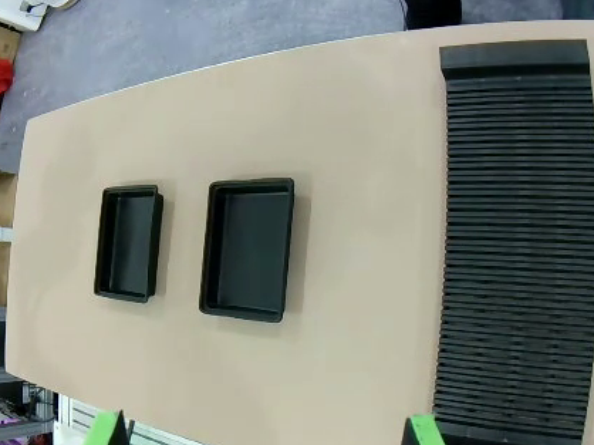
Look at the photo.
Which is the far one, the spot at (16, 383) or the spot at (67, 417)? Reply in plain English.

Depth comparison of the spot at (16, 383) and the spot at (67, 417): the farther is the spot at (16, 383).

how much farther is the spot at (424, 7) compared to the spot at (36, 317)
Reply in plain English.

Measured from the camera, the spot at (424, 7) sits behind the spot at (36, 317) by 33 cm.

In terms of depth, which comes first from the camera: the spot at (391, 380) or the spot at (64, 27)? Reply in plain English.

Measured from the camera, the closer of the spot at (391, 380) and the spot at (64, 27) is the spot at (391, 380).

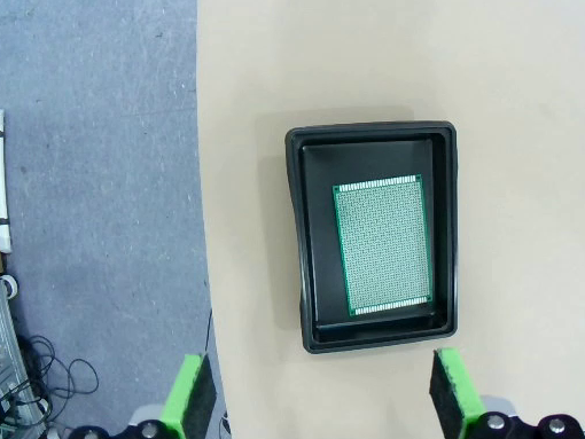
Which is the far one, the spot at (79, 300) or the spot at (359, 354)? Reply in plain English.

Depth comparison of the spot at (79, 300) and the spot at (359, 354): the farther is the spot at (79, 300).

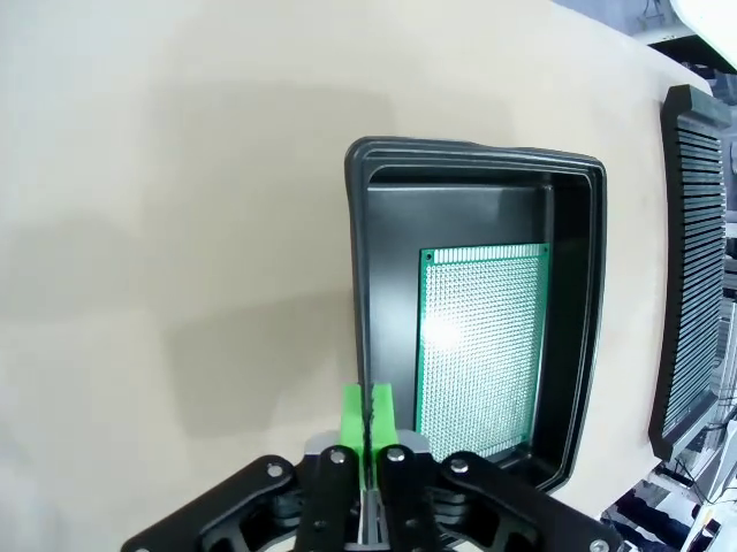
Which is the far one, the spot at (432, 70) or the spot at (172, 86)? Reply in plain English.

Depth comparison of the spot at (432, 70) and the spot at (172, 86): the farther is the spot at (432, 70).

